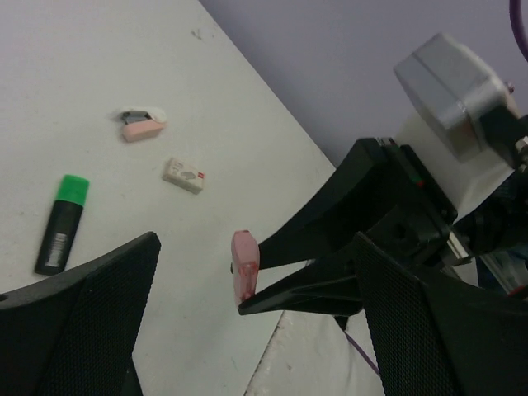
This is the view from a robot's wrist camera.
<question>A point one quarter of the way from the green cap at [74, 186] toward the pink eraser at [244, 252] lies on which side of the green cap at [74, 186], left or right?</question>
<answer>Right</answer>
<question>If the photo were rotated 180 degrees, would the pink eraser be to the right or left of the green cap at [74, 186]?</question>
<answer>Left</answer>
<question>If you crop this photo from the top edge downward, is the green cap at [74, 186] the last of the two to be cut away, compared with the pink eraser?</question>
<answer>No</answer>
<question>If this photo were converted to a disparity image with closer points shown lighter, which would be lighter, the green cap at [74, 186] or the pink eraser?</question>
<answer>The pink eraser</answer>
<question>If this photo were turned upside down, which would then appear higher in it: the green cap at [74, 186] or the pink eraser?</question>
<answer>The pink eraser</answer>
